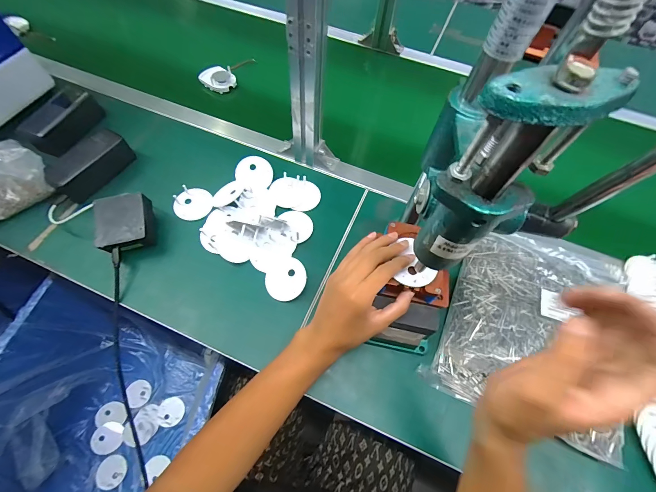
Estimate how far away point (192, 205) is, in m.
0.48
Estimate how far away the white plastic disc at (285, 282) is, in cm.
44.5
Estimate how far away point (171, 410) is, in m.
0.74
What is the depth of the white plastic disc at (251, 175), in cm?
52.6
